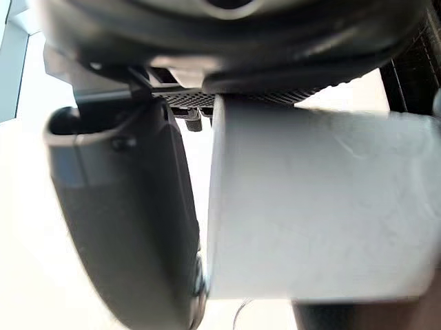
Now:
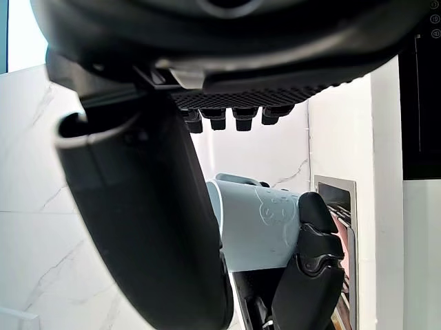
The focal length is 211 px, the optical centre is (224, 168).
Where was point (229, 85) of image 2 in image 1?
on the gripper
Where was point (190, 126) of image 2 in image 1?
on the gripper
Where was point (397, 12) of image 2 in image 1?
on the gripper
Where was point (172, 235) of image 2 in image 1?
on the gripper
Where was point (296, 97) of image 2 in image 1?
on the gripper
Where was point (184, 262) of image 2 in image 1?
on the gripper
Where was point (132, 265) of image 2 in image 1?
on the gripper
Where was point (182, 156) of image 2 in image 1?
on the gripper
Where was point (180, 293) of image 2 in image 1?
on the gripper
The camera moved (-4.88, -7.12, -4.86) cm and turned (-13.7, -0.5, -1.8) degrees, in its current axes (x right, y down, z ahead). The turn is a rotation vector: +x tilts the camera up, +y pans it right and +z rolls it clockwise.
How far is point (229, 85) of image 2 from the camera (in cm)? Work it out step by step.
Match in image 1: it moves with the camera, so can't triangulate
Depth ≈ 5.9 cm
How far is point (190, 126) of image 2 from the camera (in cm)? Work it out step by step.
Match in image 1: it moves with the camera, so can't triangulate
Depth ≈ 13.3 cm
